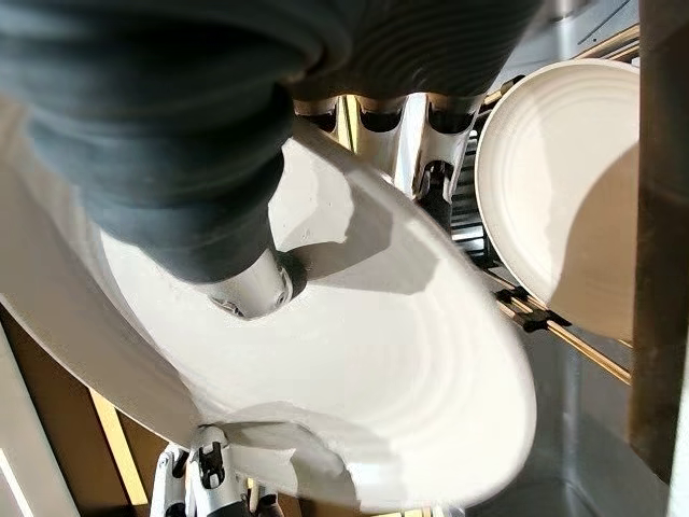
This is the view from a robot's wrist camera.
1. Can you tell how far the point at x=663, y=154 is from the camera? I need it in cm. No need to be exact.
11cm.
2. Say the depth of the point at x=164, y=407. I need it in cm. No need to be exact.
16cm.
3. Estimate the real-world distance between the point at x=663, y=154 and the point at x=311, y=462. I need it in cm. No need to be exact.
18cm.
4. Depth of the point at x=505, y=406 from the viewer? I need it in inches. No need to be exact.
4in.
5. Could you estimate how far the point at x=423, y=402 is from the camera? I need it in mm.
130mm.
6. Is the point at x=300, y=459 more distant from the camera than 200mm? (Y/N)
N.
